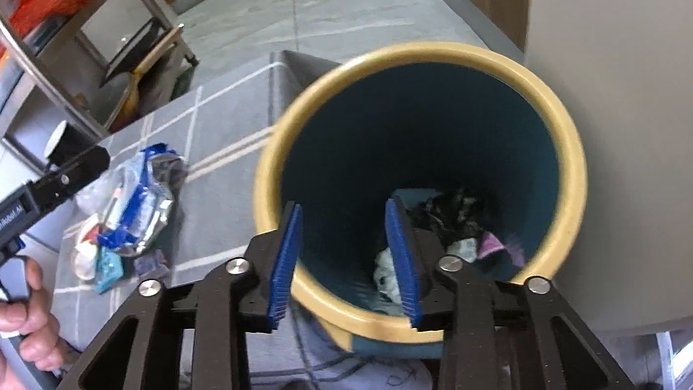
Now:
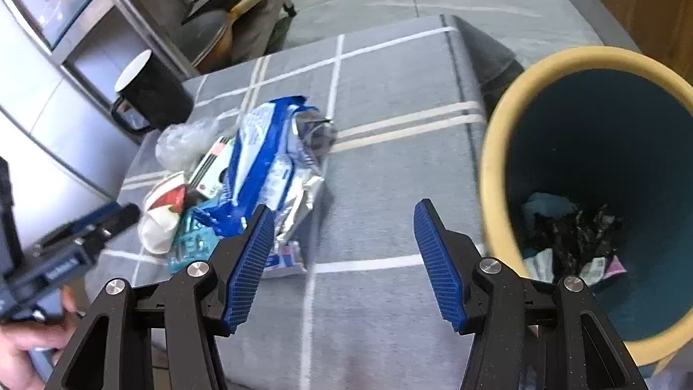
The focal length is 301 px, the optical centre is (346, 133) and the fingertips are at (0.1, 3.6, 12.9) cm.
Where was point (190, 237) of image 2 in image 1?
[104, 261]
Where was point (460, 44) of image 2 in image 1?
[281, 76]
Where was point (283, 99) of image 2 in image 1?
[149, 148]
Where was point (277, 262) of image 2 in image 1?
[149, 266]
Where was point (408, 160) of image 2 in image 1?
[230, 179]
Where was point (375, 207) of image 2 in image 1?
[208, 218]
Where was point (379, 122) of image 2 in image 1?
[215, 153]
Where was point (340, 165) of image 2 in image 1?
[190, 190]
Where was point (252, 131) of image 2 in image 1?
[130, 175]
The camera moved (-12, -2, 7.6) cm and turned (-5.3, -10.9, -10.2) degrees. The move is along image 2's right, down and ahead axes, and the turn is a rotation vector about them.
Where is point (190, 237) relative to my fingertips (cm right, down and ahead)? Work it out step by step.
In image 1: (104, 261)
Lens distortion: too large to triangulate
Estimated depth ≈ 25.7 cm
Right of the camera ≈ -15.6 cm
Down from the camera ≈ 10.3 cm
From the fingertips = (right, down, depth) - fingertips = (-15.6, 10.3, 25.7) - (0.1, 3.6, 12.9) = (-15.7, 6.7, 12.8) cm
Between the fingers? no
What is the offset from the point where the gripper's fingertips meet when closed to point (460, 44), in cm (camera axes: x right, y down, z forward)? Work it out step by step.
In image 1: (281, 76)
Lens distortion: too large to triangulate
Estimated depth ≈ 29.9 cm
Right of the camera ≈ 12.3 cm
Down from the camera ≈ -9.6 cm
From the fingertips = (right, down, depth) - fingertips = (12.3, -9.6, 29.9) - (0.1, 3.6, 12.9) = (12.2, -13.2, 17.0) cm
Between the fingers? no
